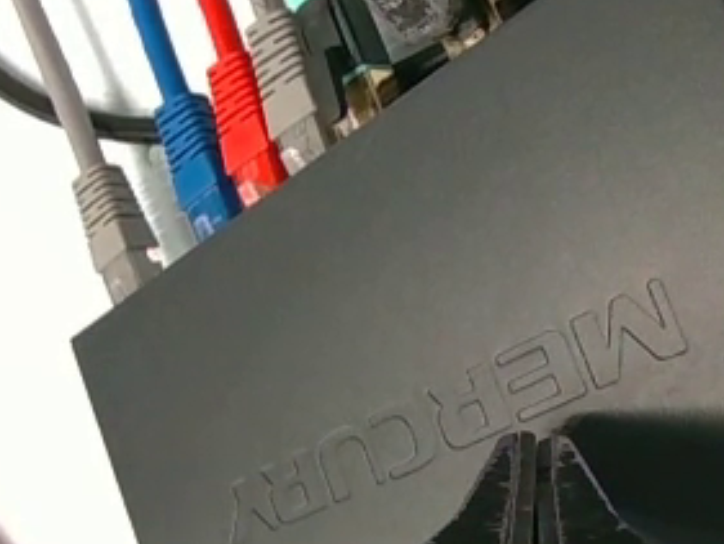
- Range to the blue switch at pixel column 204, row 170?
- blue switch not visible
